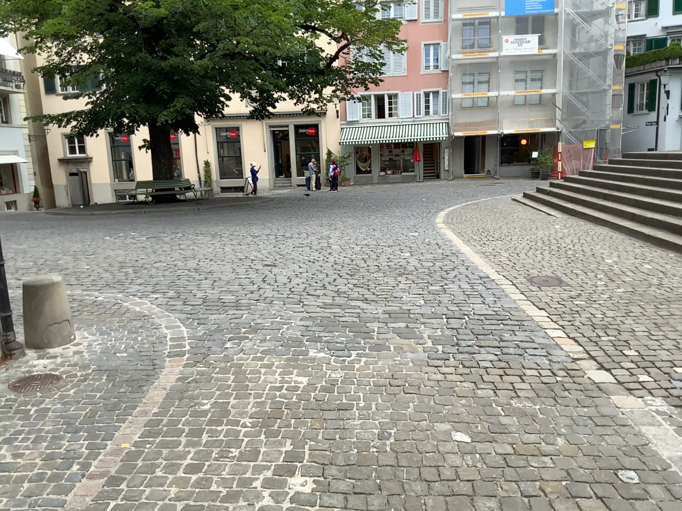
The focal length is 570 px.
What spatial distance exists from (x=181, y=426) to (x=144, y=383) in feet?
2.07

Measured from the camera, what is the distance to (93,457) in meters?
2.57

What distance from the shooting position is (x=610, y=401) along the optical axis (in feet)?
10.3

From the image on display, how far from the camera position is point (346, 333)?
4.38 m

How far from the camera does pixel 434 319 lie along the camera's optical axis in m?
4.73

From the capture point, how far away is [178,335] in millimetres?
4238

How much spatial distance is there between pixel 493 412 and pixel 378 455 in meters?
0.78

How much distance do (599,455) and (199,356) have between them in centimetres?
246

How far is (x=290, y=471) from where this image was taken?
8.13 feet

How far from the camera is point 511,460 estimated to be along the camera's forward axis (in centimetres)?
256

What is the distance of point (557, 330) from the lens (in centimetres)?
440

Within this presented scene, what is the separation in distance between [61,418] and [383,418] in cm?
168

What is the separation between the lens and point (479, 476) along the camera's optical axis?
2434 mm

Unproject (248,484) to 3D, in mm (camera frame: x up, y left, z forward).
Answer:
(-961, 368, 2377)

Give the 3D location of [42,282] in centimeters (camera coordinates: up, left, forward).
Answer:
(-18, 201, 389)

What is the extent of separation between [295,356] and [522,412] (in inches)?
59.6

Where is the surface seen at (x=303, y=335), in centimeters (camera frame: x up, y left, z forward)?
(-60, 24, 429)
